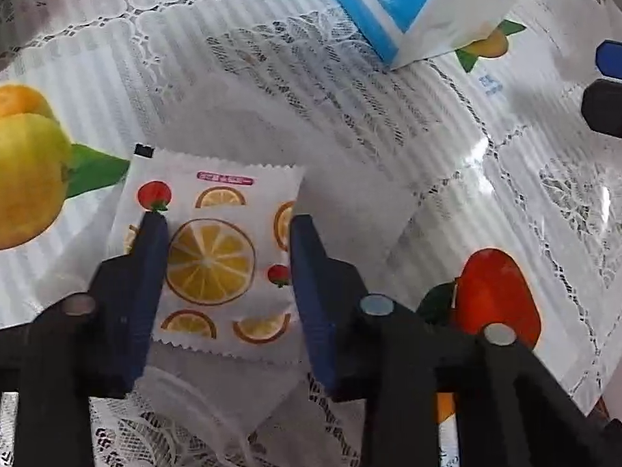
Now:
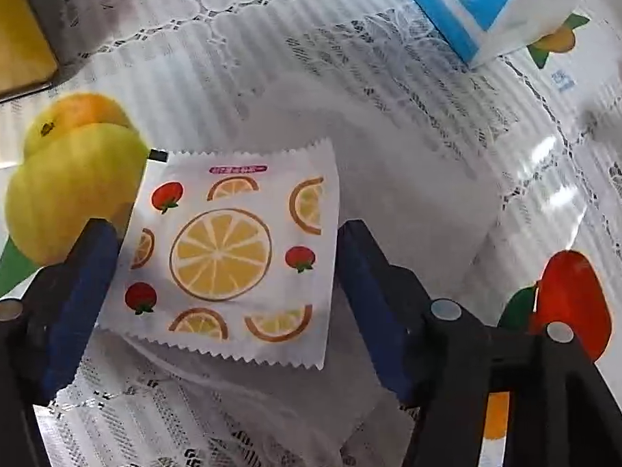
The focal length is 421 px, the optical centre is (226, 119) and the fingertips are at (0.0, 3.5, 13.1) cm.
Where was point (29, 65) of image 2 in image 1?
out of view
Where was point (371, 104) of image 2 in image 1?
[286, 102]
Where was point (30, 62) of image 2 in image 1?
out of view
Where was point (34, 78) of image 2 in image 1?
out of view
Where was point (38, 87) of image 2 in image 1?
out of view
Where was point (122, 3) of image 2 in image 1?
[54, 1]
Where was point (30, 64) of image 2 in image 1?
out of view
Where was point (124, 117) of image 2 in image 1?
[48, 109]
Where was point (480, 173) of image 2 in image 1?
[395, 170]
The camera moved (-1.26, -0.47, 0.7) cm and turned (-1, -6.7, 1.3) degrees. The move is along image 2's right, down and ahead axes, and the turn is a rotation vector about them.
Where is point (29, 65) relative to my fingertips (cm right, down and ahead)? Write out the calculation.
Same point in image 1: out of view, so can't triangulate
Depth ≈ 13.9 cm
Right of the camera ≈ -7.1 cm
Down from the camera ≈ -1.9 cm
From the fingertips = (right, down, depth) - fingertips = (-7.1, -1.9, 13.9) - (0.0, 3.5, 13.1) = (-7.1, -5.4, 0.8) cm
Between the fingers? no
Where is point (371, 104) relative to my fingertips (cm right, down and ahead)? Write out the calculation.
Same point in image 1: (286, 102)
Lens distortion: too large to triangulate
Depth ≈ 15.1 cm
Right of the camera ≈ 5.4 cm
Down from the camera ≈ -0.6 cm
From the fingertips = (right, down, depth) - fingertips = (5.4, -0.6, 15.1) - (0.0, 3.5, 13.1) = (5.4, -4.1, 2.0) cm
Between the fingers? no
